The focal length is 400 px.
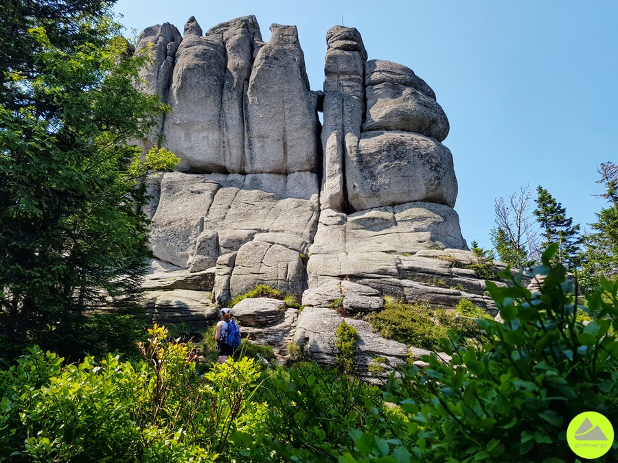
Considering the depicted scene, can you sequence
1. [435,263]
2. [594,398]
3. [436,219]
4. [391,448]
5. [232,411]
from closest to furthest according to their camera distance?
[594,398] → [391,448] → [232,411] → [435,263] → [436,219]

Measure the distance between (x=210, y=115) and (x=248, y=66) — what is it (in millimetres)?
4303

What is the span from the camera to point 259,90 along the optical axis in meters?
24.4

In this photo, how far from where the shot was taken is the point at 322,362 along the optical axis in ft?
37.6

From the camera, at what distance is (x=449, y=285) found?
15.5 m

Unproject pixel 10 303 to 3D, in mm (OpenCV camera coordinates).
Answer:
(-7412, 1791, 9898)

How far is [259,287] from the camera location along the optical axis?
1605cm

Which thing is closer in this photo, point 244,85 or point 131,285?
point 131,285

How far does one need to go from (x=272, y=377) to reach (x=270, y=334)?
11.0m

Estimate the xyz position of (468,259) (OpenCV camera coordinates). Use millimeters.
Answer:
(6793, 1198, 16953)

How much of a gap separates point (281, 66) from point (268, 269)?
46.4 ft

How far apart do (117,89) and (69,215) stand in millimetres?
3873

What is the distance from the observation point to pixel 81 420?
2.88m

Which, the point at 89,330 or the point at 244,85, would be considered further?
the point at 244,85

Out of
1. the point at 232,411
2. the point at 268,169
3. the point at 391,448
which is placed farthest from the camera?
the point at 268,169

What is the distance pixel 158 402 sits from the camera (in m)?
3.57

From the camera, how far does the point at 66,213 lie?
1083 cm

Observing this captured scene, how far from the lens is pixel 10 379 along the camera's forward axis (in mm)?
3615

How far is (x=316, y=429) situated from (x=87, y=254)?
10596 millimetres

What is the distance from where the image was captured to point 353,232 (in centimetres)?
1958

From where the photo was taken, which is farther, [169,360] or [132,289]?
[132,289]

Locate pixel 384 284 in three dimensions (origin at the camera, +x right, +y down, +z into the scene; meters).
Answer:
(2.87, 2.00, 15.05)

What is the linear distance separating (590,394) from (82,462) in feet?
10.7
